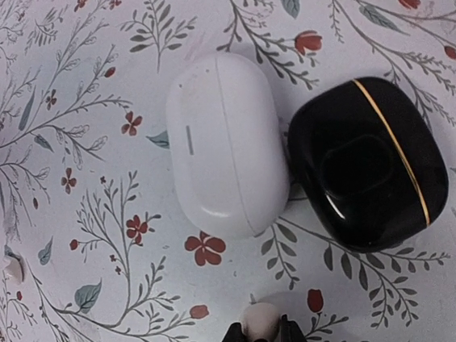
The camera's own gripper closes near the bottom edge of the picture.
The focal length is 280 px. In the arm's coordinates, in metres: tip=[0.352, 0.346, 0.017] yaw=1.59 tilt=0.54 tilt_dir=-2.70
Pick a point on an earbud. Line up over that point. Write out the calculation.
Earbud: pixel (261, 316)
Going straight down, the gripper lands at: (267, 324)
Offset right in the picture ≈ -0.001 m
Offset up in the picture ≈ 0.007 m
Picture right, in the arm's axes = (cos(yaw), sin(yaw)) = (cos(1.59), sin(1.59)) = (-0.019, 1.000)
Picture up, in the arm's axes = (-sin(yaw), cos(yaw)) = (-1.000, -0.019)
Move = offset right × picture right + offset up × picture up = -0.001 × (-0.019, 1.000) + 0.007 × (-1.000, -0.019) = (-0.007, -0.001) m
Goal = tip + move = (0.352, 0.346) + (-0.007, -0.001) = (0.345, 0.345) m
Length of the move = √((-0.007)² + (-0.001)²) = 0.007 m
Lined up before moving (within 0.02 m)? 0.007 < 0.02, so yes
